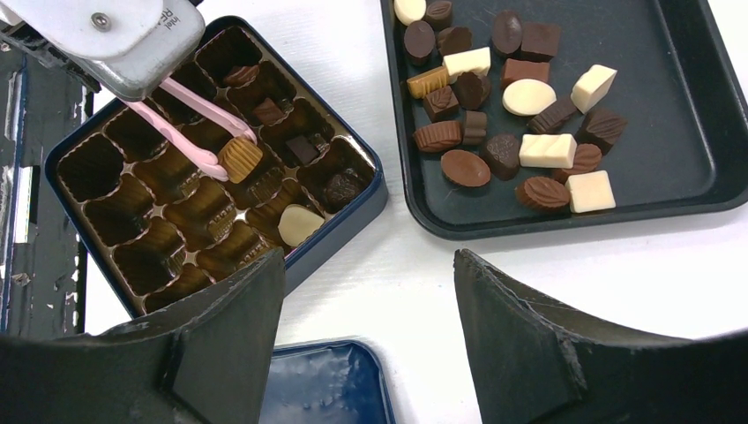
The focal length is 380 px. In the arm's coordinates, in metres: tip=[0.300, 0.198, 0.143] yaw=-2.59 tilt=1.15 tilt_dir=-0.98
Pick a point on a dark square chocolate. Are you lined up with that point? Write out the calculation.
Dark square chocolate: pixel (541, 34)
Going straight down, the gripper lands at: (384, 283)
Error right in the image ≈ 0.126 m
Error up in the image ≈ 0.189 m
Image right, in the arm's axes = (cos(yaw), sin(yaw)) = (cos(-2.59), sin(-2.59)) = (-0.852, -0.524)
Image up, in the arm's axes = (-sin(yaw), cos(yaw)) = (0.524, -0.852)
Move = error right × image right + error up × image up = 0.126 × (-0.852, -0.524) + 0.189 × (0.524, -0.852) = (-0.008, -0.227) m
Goal = tip + move = (0.300, 0.198) + (-0.008, -0.227) = (0.292, -0.029) m
Length of the move = √((-0.008)² + (-0.227)²) = 0.227 m
Lined up (within 0.02 m)? 0.227 ≥ 0.02, so no
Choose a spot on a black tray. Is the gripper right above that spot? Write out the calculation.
Black tray: pixel (674, 163)
Going straight down, the gripper lands at: (384, 283)
Error right in the image ≈ 0.215 m
Error up in the image ≈ 0.085 m
Image right, in the arm's axes = (cos(yaw), sin(yaw)) = (cos(-2.59), sin(-2.59)) = (-0.852, -0.524)
Image up, in the arm's axes = (-sin(yaw), cos(yaw)) = (0.524, -0.852)
Move = error right × image right + error up × image up = 0.215 × (-0.852, -0.524) + 0.085 × (0.524, -0.852) = (-0.139, -0.185) m
Goal = tip + move = (0.300, 0.198) + (-0.139, -0.185) = (0.161, 0.013) m
Length of the move = √((-0.139)² + (-0.185)²) = 0.231 m
Lined up (within 0.02 m)? 0.231 ≥ 0.02, so no
